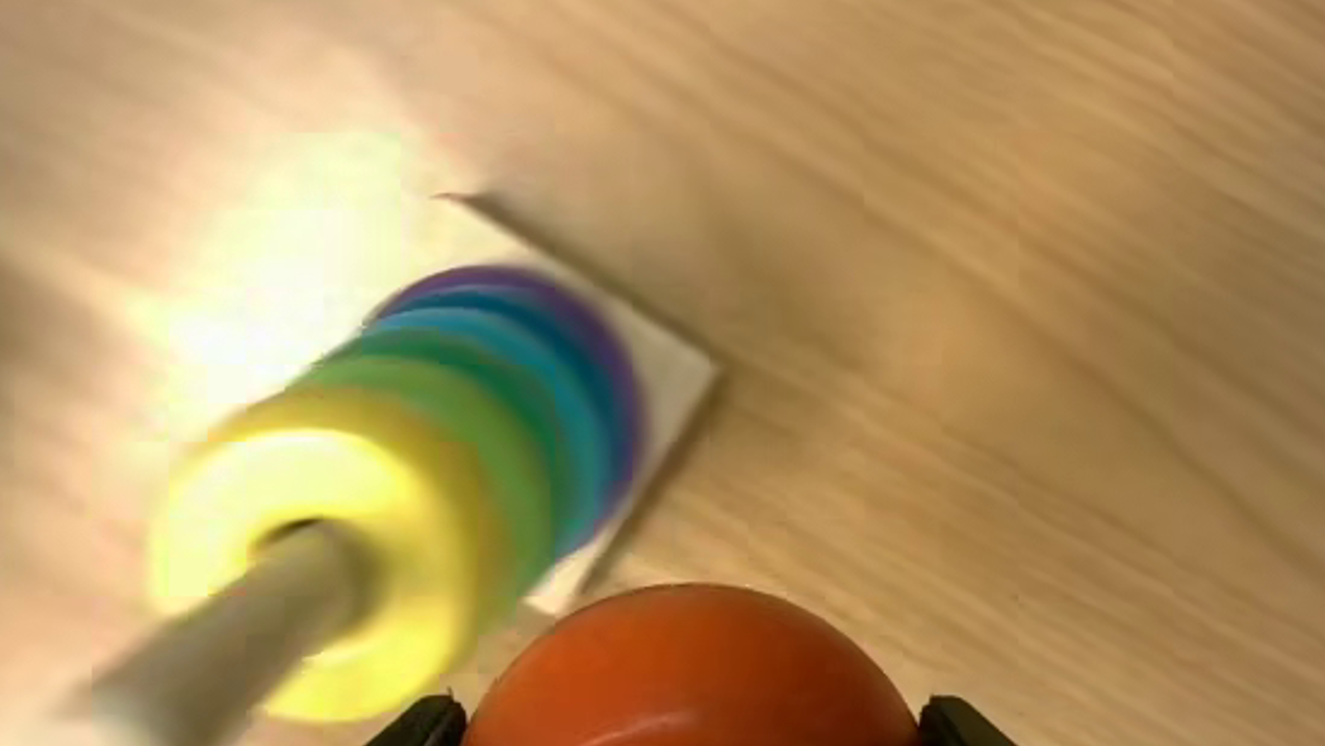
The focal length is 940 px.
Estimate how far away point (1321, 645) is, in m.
0.278
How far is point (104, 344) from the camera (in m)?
0.266
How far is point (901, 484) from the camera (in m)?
0.270
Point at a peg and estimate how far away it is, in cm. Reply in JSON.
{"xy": [237, 655], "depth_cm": 10.3}
